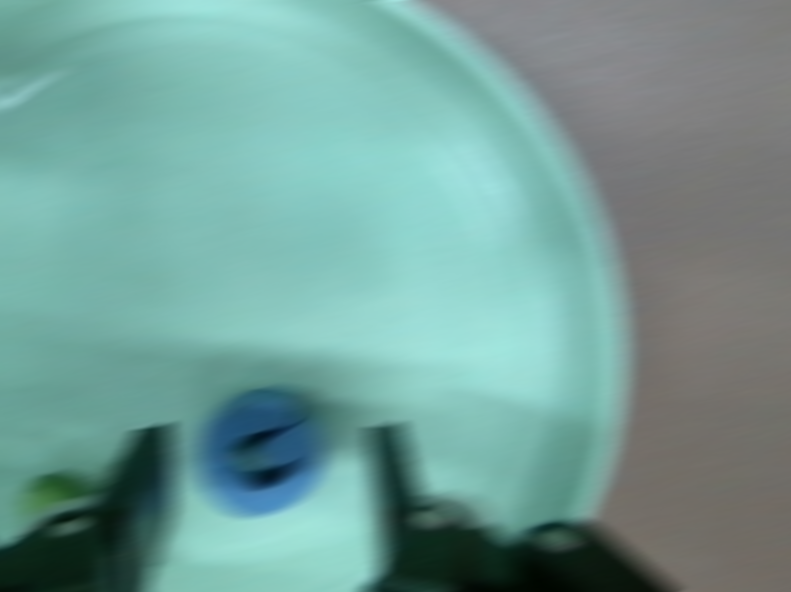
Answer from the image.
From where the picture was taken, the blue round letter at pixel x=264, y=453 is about 17.8 centimetres away.
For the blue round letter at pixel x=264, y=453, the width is 3.1 centimetres.
